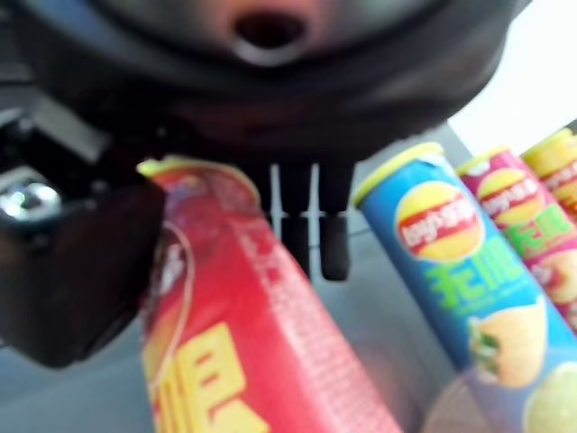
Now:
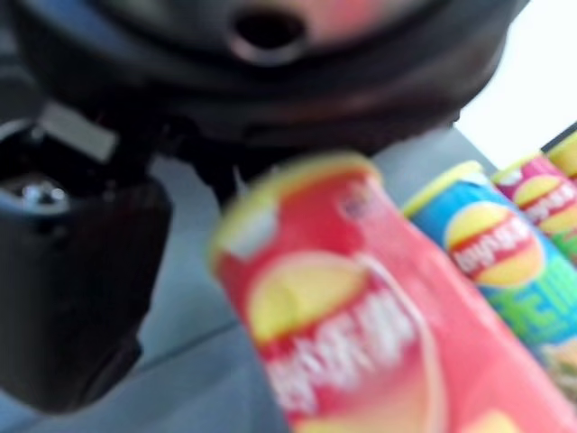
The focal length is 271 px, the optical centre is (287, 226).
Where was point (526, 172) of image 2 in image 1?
[494, 164]
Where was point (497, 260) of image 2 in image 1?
[438, 236]
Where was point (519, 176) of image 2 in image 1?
[487, 167]
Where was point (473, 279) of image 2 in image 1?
[416, 253]
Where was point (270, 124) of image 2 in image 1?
on the gripper
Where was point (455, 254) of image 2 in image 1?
[403, 229]
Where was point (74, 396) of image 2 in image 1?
on the gripper
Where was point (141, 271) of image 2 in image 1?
on the gripper
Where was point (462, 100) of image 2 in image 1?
on the gripper
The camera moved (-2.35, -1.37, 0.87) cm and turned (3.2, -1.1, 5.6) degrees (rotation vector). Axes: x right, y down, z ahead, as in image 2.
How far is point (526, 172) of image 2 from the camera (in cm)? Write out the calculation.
Match in image 1: (494, 164)
Lens distortion: small
Without the rotation = (494, 164) rotated by (-3.2, 1.1, -5.6) degrees = (493, 159)
Disparity in x = 493 - 526 = -33 px
Pixels from centre = 493 - 287 = 206 px
Depth = (focal length * move right - pixels from centre * move ahead) / disparity = (271 * (-2.35) - 206 * 0.87) / (-33) = (-636.85 - 179.22) / (-33) = -816.07 / (-33) = 24.7 cm
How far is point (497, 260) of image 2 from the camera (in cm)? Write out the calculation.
Match in image 1: (438, 236)
Lens distortion: small
Without the rotation = (438, 236) rotated by (-3.2, 1.1, -5.6) degrees = (446, 236)
Disparity in x = 446 - 497 = -51 px
Pixels from centre = 446 - 287 = 159 px
Depth = (focal length * move right - pixels from centre * move ahead) / disparity = (271 * (-2.35) - 159 * 0.87) / (-51) = (-636.85 - 138.33) / (-51) = -775.18 / (-51) = 15.2 cm
